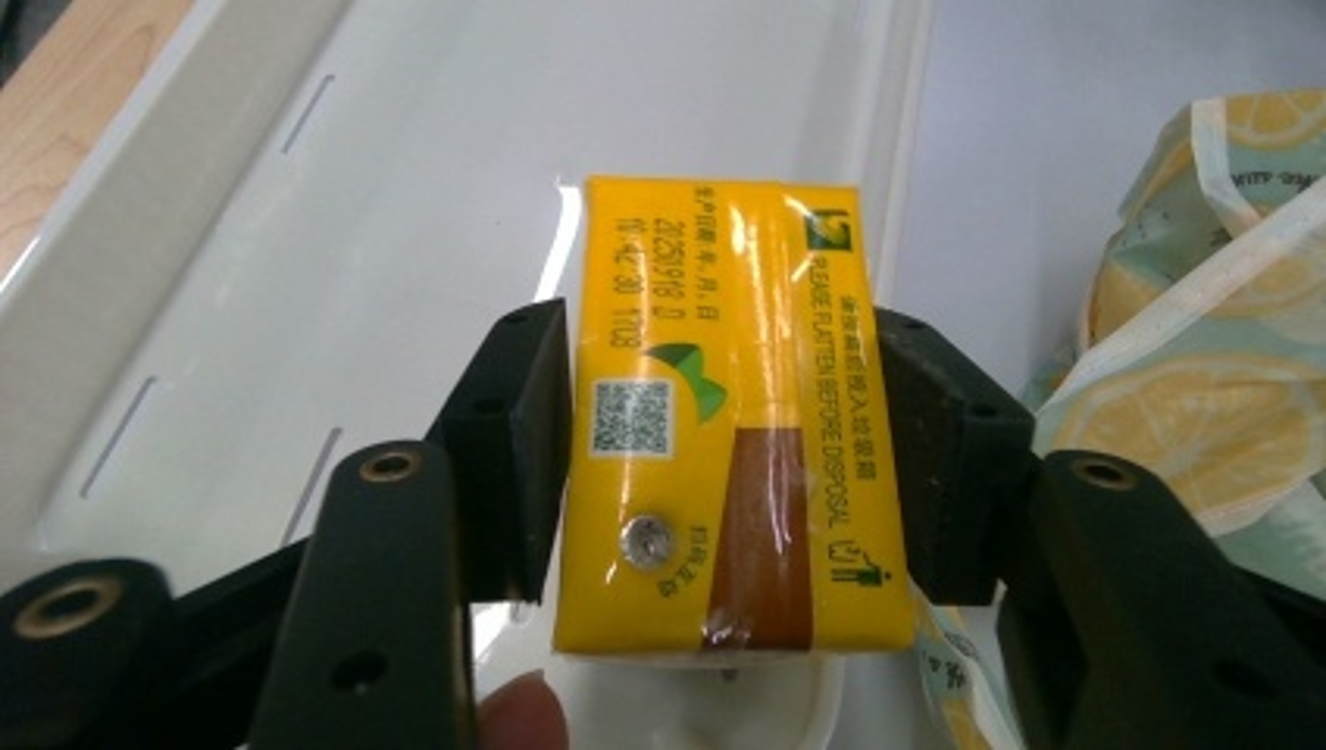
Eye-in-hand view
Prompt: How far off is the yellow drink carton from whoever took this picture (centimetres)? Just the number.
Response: 8.9

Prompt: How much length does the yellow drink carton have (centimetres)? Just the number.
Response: 6.7

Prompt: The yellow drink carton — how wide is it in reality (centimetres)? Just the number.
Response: 4.2

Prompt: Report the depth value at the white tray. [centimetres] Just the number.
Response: 21.1

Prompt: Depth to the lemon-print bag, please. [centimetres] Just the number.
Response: 13.2

